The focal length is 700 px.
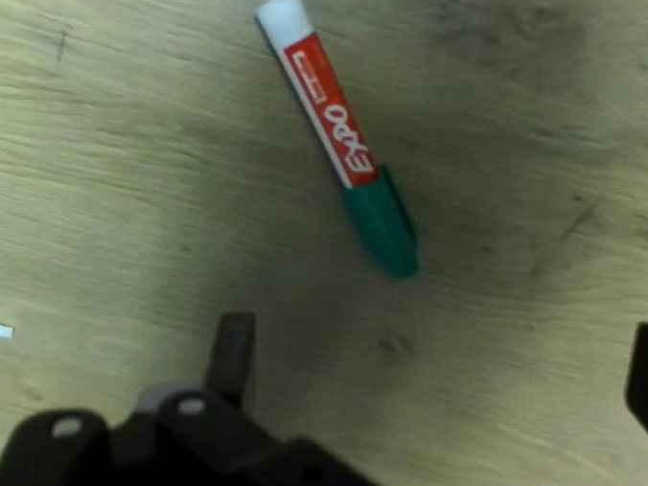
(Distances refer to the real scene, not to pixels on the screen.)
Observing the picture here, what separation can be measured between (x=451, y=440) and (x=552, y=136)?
0.549ft

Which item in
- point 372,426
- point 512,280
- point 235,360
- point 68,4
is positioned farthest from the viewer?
point 372,426

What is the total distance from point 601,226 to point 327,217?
0.129 metres

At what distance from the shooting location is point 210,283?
0.337 m

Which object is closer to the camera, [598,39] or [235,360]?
[235,360]

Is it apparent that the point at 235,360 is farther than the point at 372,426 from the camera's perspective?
No

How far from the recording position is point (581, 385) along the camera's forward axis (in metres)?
0.368

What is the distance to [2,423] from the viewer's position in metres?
0.361

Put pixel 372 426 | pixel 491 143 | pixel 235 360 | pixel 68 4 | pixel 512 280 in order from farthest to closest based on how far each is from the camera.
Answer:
pixel 372 426 → pixel 512 280 → pixel 491 143 → pixel 68 4 → pixel 235 360

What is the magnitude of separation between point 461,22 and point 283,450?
0.797 ft

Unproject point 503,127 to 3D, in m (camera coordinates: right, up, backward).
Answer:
(0.079, 0.051, -0.315)

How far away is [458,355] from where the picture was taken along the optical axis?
357mm

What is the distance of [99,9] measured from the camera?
289 mm

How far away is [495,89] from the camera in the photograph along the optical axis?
309 millimetres

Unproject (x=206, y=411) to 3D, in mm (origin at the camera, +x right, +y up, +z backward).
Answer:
(-19, -27, -113)

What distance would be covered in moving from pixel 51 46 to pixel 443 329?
22.1 cm

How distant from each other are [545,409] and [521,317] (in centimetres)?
5.8

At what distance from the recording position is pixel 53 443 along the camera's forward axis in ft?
0.331

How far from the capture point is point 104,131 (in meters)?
0.307

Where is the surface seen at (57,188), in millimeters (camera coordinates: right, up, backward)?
(-121, 25, -316)

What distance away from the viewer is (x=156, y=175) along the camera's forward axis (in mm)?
316

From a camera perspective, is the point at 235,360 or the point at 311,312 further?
the point at 311,312

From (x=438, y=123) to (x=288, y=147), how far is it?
0.067m
